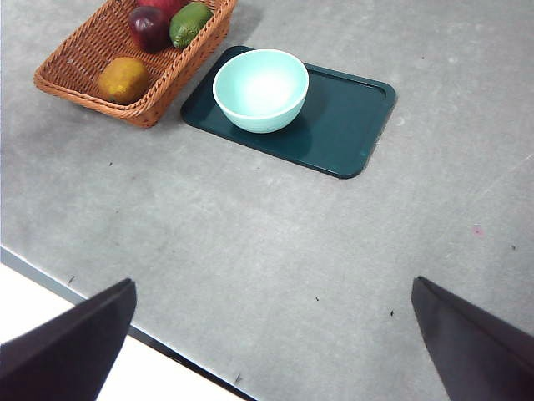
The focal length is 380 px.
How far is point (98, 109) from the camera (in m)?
0.478
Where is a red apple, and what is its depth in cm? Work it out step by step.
Location: (148, 21)
Edges: (130, 30), (169, 28)
Size in the image = √((169 - 130)² + (30 - 28)²) = 39 px
Real size ≈ 5.5 cm
Distance = focal length · real size / size in the image = 380 · 5.5 / 39 = 53.6 cm
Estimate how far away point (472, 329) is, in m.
0.090
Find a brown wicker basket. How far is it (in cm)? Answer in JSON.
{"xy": [68, 75], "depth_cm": 54.9}
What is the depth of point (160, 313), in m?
0.395
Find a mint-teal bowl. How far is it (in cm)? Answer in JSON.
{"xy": [260, 88], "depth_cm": 51.6}
